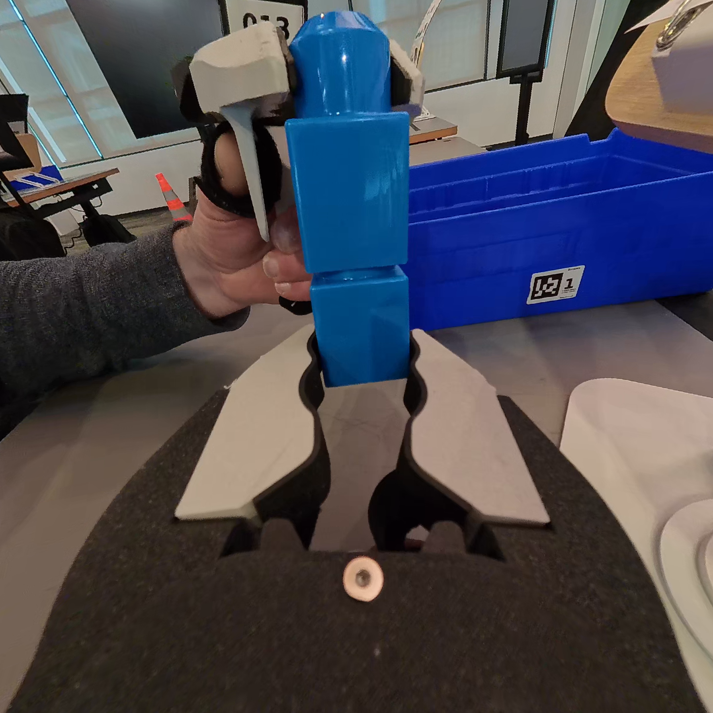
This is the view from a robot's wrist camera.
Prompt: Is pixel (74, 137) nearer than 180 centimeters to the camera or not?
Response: no

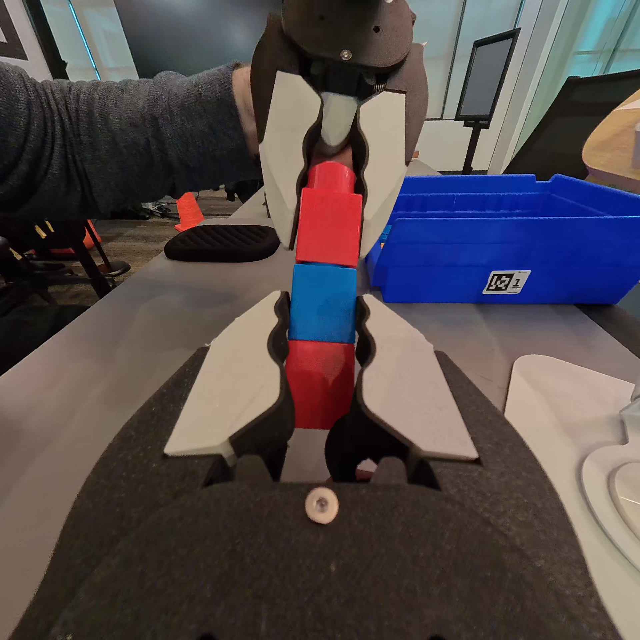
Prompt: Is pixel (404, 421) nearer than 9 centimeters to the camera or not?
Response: yes

